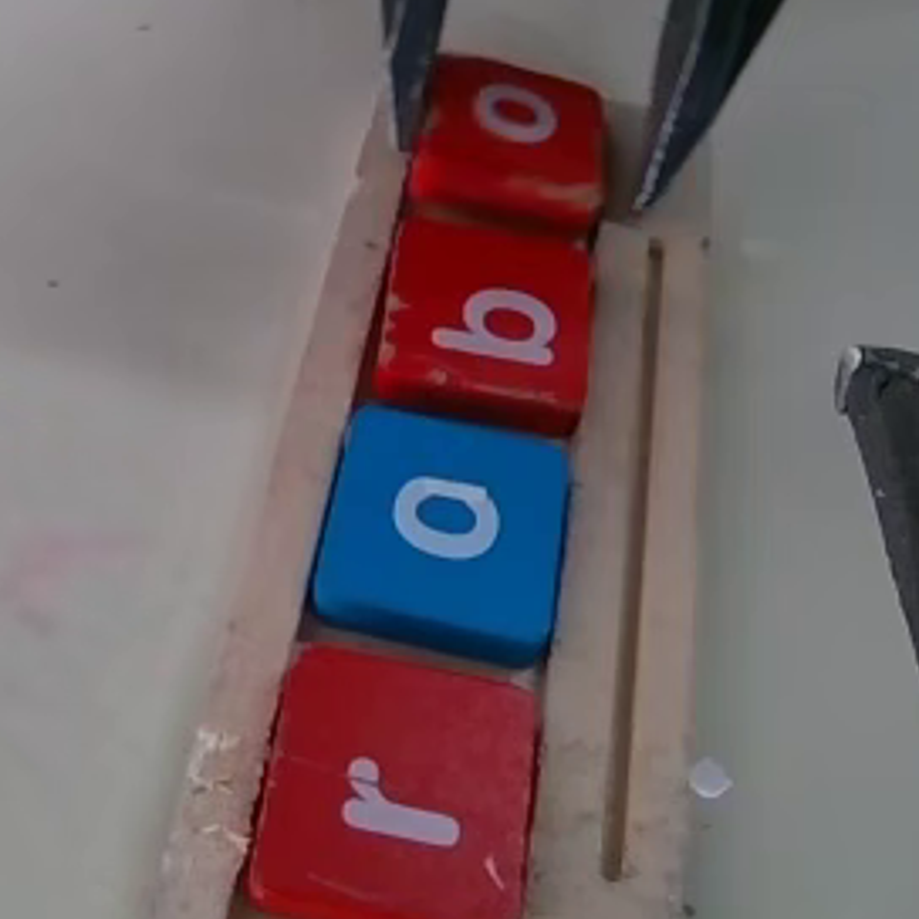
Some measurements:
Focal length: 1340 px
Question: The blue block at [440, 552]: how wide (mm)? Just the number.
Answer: 31

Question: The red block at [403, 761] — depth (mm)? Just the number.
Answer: 159

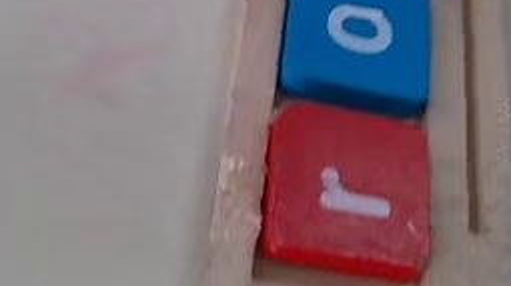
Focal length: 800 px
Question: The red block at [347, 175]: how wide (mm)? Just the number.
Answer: 32

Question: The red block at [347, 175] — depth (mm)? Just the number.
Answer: 154

